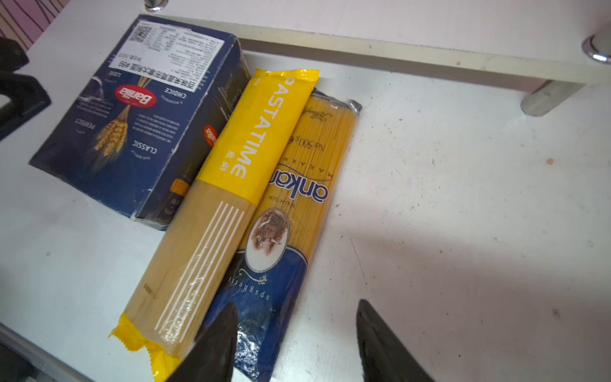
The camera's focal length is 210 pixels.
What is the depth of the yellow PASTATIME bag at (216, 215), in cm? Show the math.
True size ≈ 7.1 cm
Edge pixels: (184, 198), (245, 231)
Size in pixels = √((245 − 184)² + (231 − 198)²) = 69 px
Depth = focal length × true size / size in pixels = 210 × 7.1 / 69 = 21.6 cm
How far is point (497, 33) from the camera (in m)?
0.205
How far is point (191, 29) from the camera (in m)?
0.235
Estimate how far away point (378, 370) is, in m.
0.074
